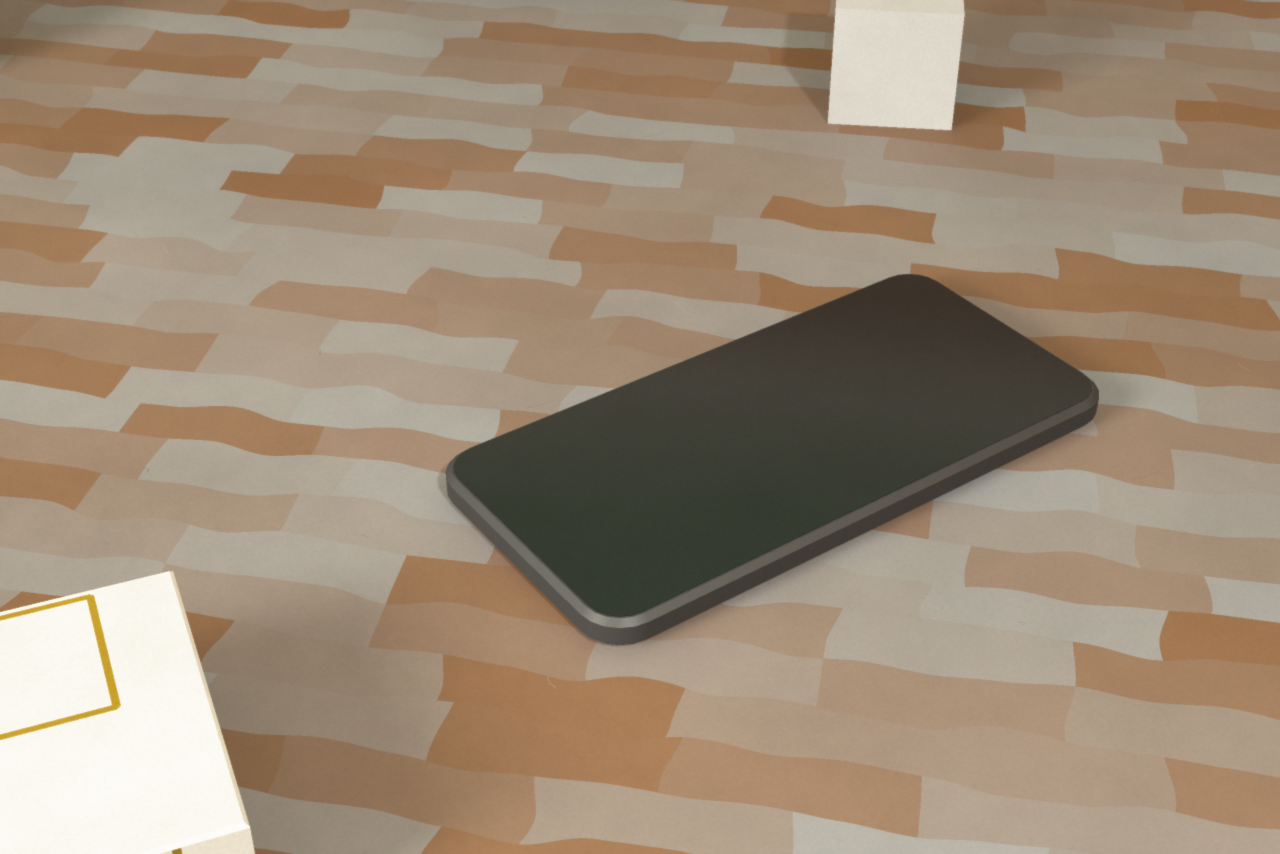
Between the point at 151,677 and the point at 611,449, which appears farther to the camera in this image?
the point at 611,449

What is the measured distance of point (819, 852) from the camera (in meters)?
0.359

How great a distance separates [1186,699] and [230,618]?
0.690 ft

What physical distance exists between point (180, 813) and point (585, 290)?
0.765 ft

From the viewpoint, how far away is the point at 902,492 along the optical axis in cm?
43.8

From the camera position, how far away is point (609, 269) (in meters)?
0.534

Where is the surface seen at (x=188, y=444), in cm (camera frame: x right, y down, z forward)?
(-11.4, 0.4, 46.5)

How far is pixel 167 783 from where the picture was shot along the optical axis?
0.335 m

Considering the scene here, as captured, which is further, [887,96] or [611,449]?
[887,96]

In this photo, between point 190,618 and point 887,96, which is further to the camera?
point 887,96

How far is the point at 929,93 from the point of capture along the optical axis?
0.597m

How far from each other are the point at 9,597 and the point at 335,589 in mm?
74

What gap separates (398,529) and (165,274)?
0.140 metres

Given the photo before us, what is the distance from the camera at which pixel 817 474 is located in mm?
442

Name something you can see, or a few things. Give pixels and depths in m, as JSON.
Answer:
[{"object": "phone", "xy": [763, 453], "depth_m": 0.449}]

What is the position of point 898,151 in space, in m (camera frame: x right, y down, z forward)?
(0.083, -0.089, 0.592)

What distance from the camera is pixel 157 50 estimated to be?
652 mm

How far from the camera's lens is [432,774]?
0.375 m
